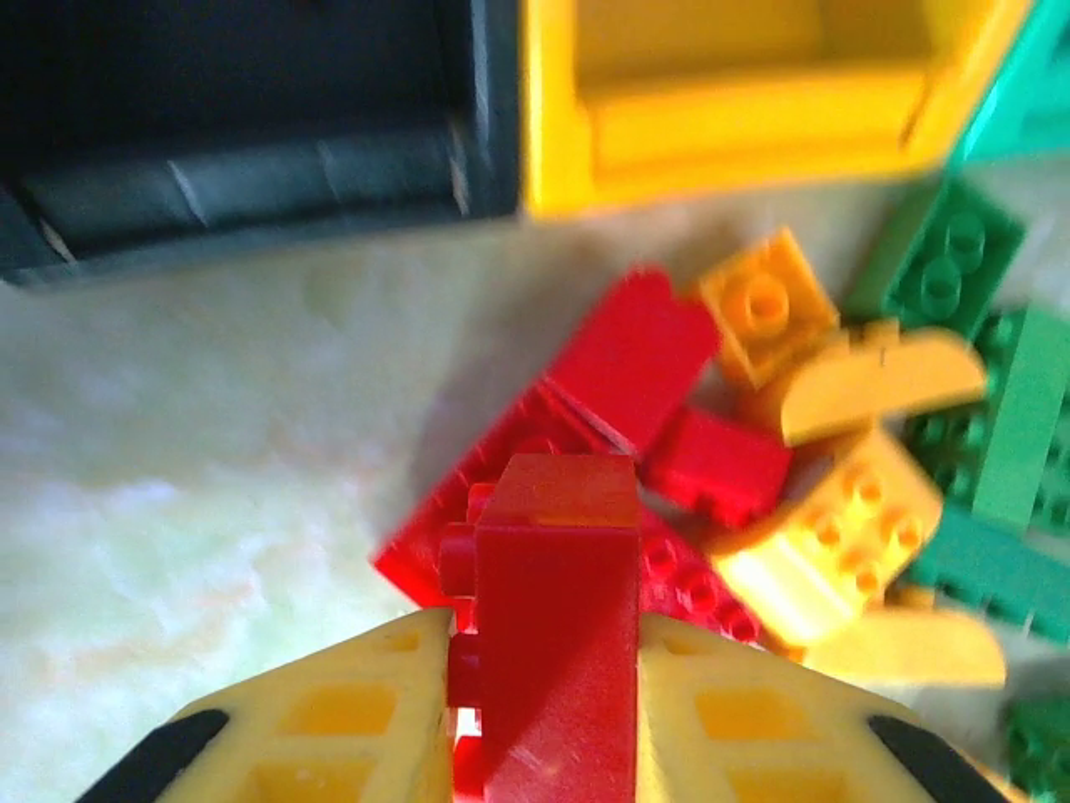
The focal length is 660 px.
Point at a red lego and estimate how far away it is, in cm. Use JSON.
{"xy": [723, 469], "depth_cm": 17.2}
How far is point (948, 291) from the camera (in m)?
0.194
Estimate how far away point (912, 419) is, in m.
0.210
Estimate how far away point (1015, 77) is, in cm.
16.5
